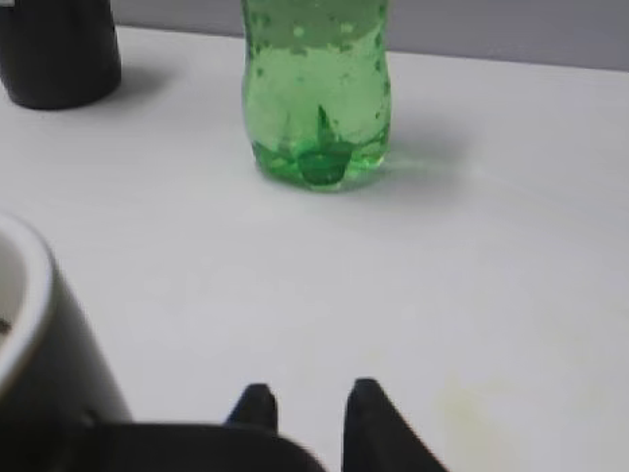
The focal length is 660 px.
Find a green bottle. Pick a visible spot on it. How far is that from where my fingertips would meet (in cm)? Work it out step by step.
Where the fingertips would meet: pixel (311, 438), depth ≈ 12.1 cm
Green bottle: pixel (317, 84), depth ≈ 24.3 cm
Forward = object depth − fingertip depth = 24.3 − 12.1 = 12.2 cm
Right of the fingertips ≈ 0.1 cm
Down from the fingertips ≈ -10.4 cm
Total distance = √(forward² + right² + down²) = √(12.2² + 0.1² + (-10.4)²) = 16.0 cm
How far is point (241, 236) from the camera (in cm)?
24.3
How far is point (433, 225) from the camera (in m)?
0.245
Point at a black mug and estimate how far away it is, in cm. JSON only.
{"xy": [16, 455], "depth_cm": 6.9}
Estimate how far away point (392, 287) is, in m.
0.219
